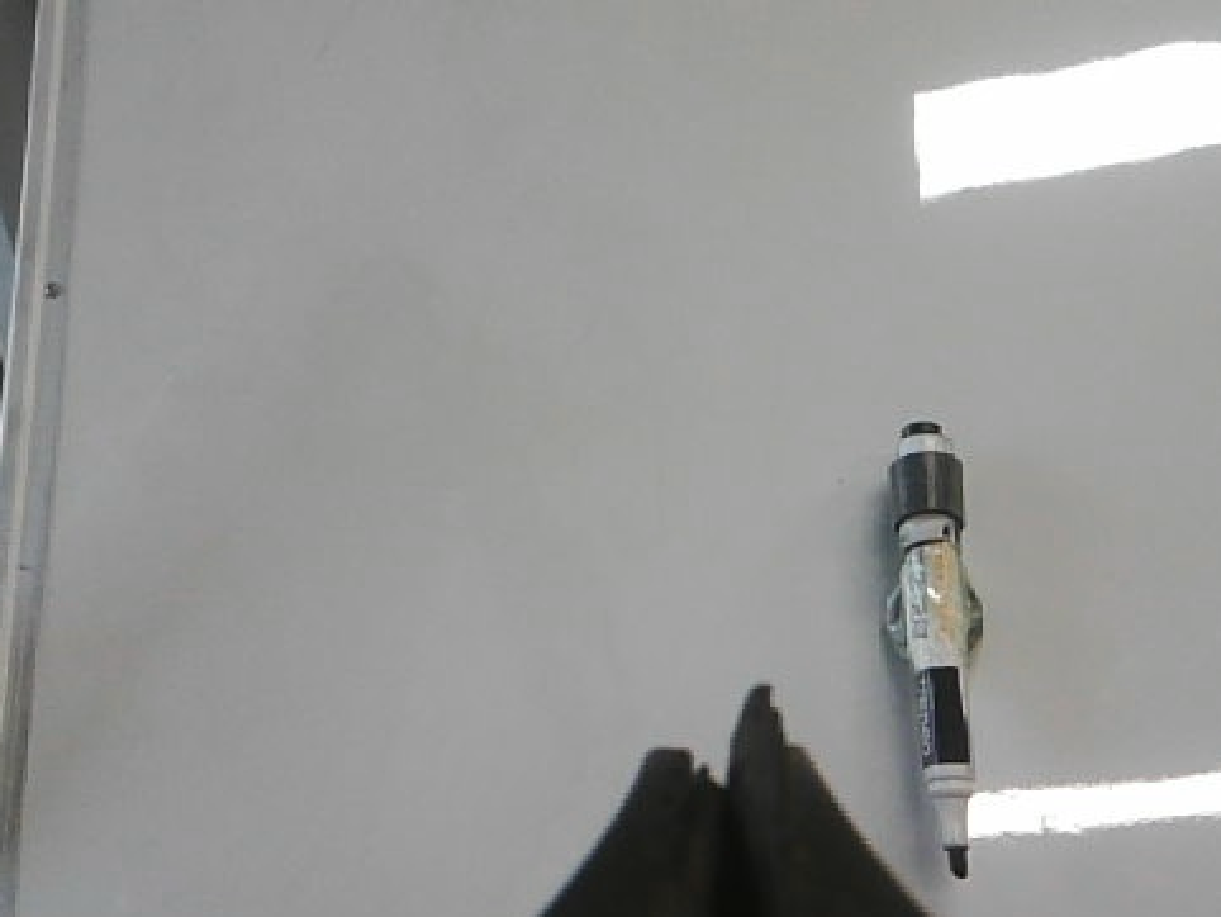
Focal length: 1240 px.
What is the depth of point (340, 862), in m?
0.39
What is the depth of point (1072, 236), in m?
0.43
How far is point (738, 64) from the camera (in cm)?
46.1
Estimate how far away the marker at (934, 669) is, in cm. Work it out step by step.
Physical size ~ 11.7 cm
Edge pixels: (934, 424), (934, 806)
Size in pixels = 806 - 424 = 382 px
Depth = focal length * physical size / size in pixels = 1240 * 11.7 / 382 = 38.0 cm
